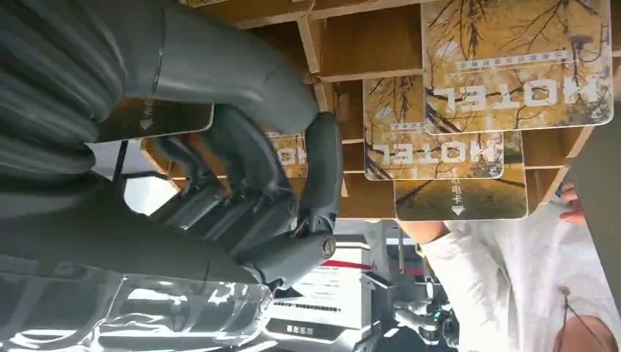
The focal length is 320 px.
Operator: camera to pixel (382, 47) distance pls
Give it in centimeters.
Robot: 12.6 cm
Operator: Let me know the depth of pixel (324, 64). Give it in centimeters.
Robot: 12.9 cm
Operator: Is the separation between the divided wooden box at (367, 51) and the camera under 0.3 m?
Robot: yep
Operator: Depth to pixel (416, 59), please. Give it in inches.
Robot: 4.8 in
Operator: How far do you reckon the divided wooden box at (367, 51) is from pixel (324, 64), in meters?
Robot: 0.018 m
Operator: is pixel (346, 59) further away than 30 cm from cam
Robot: nope
